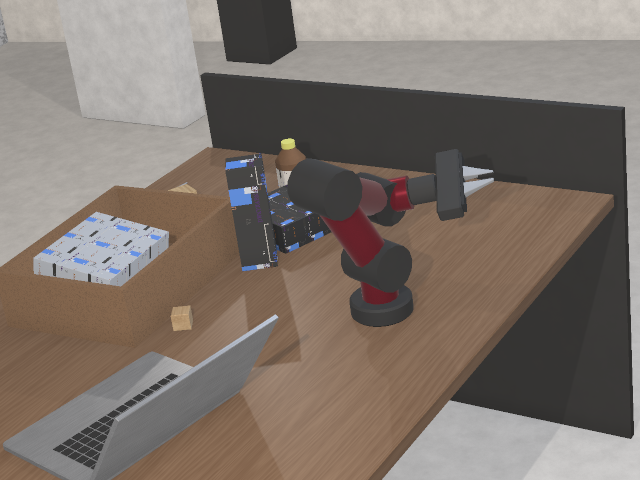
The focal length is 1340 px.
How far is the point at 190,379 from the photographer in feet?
6.57

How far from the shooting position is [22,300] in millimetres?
2527

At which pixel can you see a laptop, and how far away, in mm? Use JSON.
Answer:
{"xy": [144, 425], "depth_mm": 2003}

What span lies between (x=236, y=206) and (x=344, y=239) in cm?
36.1

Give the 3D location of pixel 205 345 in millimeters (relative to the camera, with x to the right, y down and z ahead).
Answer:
(-207, 191, 2418)

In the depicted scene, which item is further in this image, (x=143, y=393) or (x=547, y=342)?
(x=547, y=342)

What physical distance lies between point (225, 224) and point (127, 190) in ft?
0.87

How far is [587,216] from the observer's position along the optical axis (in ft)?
8.83

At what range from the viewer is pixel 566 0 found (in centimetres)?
556.2

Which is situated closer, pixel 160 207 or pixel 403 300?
pixel 403 300

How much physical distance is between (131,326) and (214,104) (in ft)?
3.23

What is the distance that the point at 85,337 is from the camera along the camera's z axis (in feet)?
8.18

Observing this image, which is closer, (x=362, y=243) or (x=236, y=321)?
(x=362, y=243)

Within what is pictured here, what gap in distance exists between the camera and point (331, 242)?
2733mm

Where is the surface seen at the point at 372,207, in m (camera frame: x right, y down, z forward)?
(0.098, -0.061, 2.489)

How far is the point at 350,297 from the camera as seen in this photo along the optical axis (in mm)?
2442

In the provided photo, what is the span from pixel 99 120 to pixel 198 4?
3.307 feet

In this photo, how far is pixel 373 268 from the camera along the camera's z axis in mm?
2345
